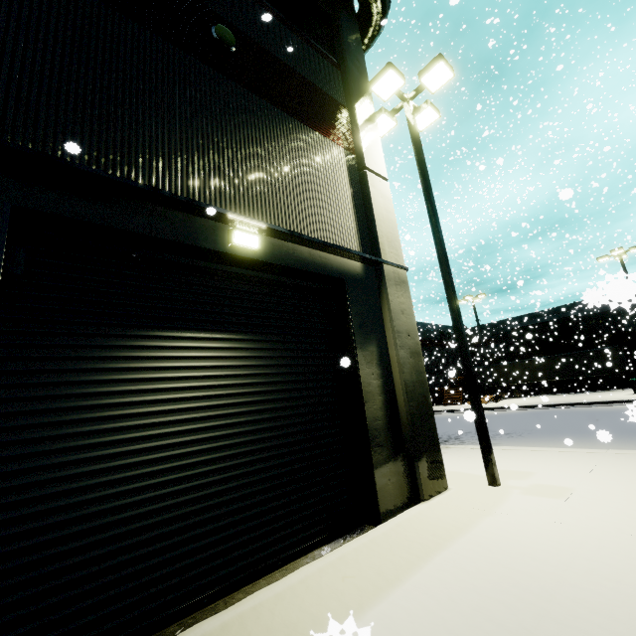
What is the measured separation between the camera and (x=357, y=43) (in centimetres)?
933

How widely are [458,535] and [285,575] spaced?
245 centimetres

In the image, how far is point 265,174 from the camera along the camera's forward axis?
19.0 ft

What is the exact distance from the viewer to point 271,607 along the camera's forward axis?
3.35m

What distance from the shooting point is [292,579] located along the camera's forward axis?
3.84 m

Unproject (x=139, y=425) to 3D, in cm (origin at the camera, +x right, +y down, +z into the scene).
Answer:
(-213, 128, 379)

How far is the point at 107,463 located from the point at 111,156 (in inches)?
147

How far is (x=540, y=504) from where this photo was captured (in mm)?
5215

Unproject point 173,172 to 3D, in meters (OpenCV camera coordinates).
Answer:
(-2.08, -2.09, 4.57)

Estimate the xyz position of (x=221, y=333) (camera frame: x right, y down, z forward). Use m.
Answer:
(-1.45, 0.23, 4.77)

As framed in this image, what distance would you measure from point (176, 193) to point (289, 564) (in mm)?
5500

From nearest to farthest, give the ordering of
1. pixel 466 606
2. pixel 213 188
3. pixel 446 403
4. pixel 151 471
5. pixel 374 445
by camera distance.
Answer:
pixel 466 606
pixel 151 471
pixel 213 188
pixel 374 445
pixel 446 403

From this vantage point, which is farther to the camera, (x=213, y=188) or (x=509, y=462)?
(x=509, y=462)

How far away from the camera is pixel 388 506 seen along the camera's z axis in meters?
5.60

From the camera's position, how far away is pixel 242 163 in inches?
216

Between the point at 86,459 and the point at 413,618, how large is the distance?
11.9ft

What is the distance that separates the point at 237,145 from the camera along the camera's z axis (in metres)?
5.50

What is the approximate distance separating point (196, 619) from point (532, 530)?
441 cm

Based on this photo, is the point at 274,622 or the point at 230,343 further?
the point at 230,343

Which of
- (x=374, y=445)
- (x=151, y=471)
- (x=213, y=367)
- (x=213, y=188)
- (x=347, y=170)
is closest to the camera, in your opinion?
(x=151, y=471)

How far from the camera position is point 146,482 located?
145 inches

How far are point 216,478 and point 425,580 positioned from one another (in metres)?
2.74

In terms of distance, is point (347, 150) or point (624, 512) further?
point (347, 150)
